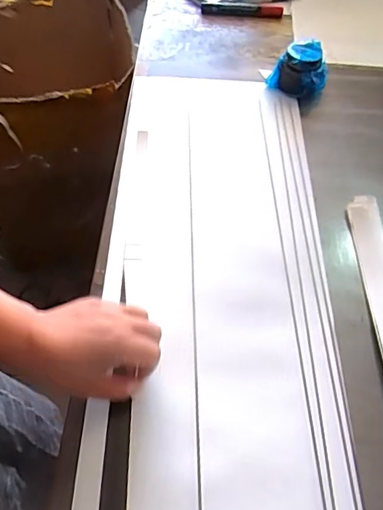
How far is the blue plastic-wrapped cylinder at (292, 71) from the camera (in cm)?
67.4
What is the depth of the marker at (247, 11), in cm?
81.6
